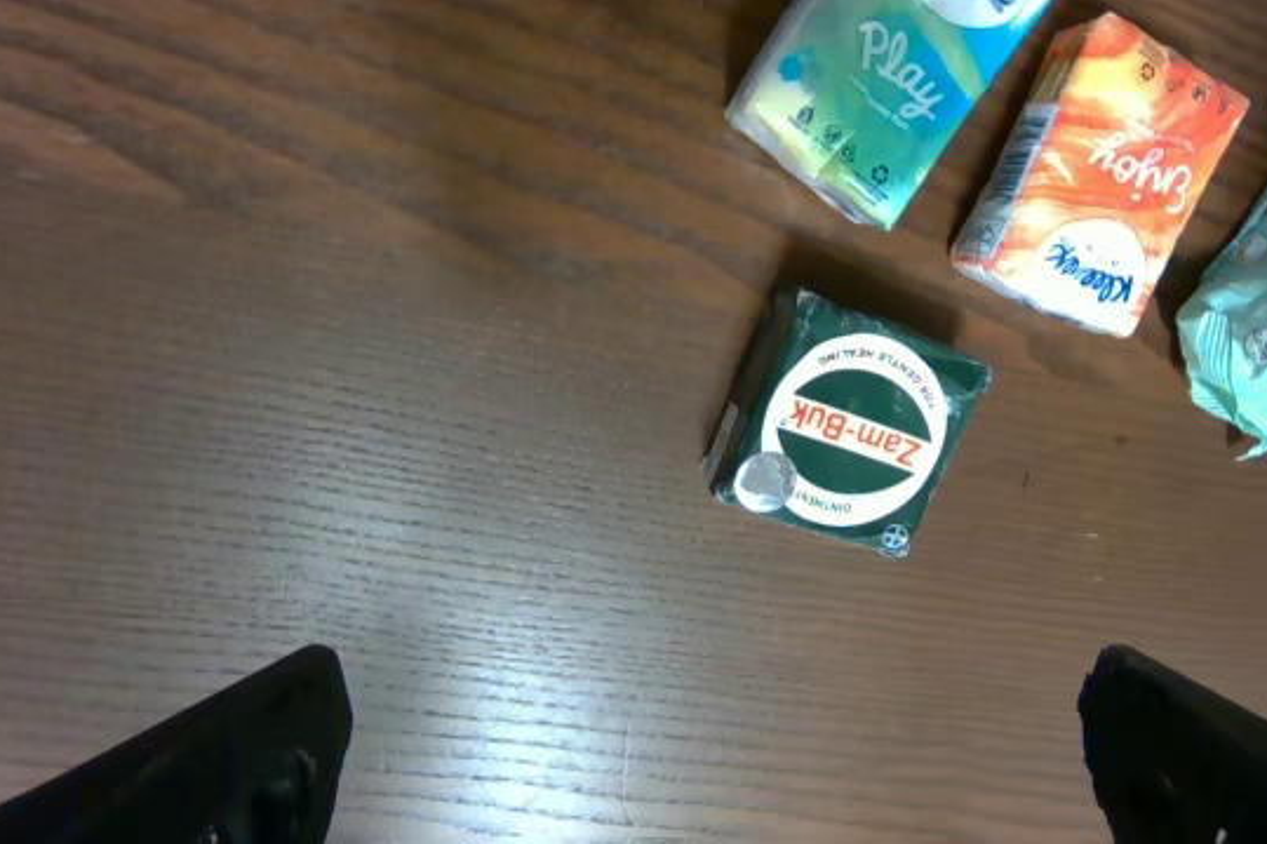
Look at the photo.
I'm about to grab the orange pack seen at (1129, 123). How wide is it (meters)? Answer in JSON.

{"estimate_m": 0.05}

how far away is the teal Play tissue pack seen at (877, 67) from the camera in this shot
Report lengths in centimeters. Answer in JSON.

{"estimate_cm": 18}

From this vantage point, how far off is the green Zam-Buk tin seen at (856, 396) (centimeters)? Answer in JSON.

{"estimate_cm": 21}

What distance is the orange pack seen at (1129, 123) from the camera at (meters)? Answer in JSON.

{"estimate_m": 0.20}

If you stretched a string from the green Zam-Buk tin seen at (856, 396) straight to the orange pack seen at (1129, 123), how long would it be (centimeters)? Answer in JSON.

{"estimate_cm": 10}

